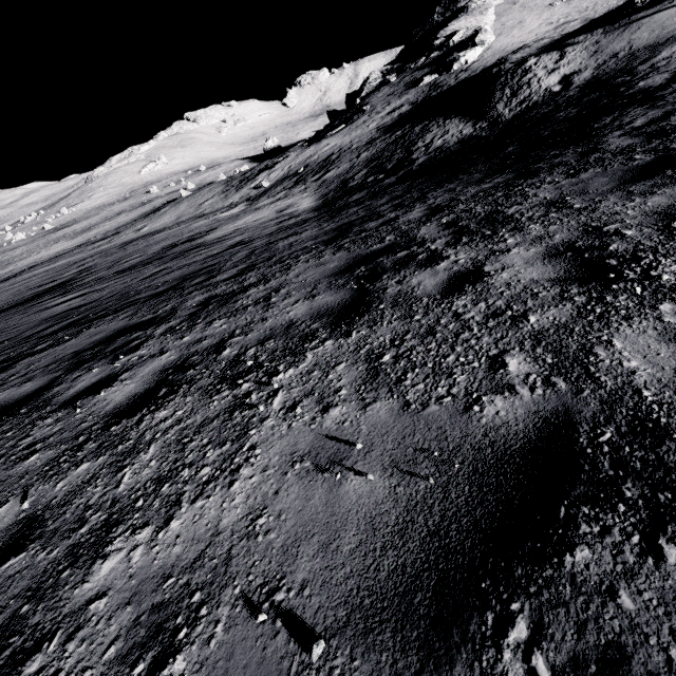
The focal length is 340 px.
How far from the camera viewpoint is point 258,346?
3.45 metres

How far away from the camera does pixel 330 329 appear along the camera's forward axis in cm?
333

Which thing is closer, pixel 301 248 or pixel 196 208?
pixel 301 248

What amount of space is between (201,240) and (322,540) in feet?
59.1

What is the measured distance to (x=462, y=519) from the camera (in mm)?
1385

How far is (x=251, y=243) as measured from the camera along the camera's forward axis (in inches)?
452

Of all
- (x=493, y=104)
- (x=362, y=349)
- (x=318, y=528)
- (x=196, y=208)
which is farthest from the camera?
(x=196, y=208)

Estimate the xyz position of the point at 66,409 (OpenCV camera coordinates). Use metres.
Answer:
(-2.78, 0.73, 3.46)

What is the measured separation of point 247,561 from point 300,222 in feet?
44.6

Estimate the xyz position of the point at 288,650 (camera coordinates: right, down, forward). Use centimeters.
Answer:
(-17, 108, 117)

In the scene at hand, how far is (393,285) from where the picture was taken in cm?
382

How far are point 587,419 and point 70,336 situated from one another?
7.79 meters

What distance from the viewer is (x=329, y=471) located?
1.80 m

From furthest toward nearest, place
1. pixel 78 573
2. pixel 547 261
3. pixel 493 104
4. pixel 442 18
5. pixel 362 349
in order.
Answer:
pixel 442 18, pixel 493 104, pixel 547 261, pixel 362 349, pixel 78 573

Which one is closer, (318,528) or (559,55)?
(318,528)

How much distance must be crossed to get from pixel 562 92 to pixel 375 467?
22.3 m

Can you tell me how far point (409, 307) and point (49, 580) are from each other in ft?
9.90

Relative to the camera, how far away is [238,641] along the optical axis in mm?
1239

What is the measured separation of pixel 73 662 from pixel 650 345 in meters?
3.11

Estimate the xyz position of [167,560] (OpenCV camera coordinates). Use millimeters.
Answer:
(-815, 1063, 1615)

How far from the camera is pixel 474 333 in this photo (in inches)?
99.2

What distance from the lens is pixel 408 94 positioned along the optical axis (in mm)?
39625

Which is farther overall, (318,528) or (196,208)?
(196,208)
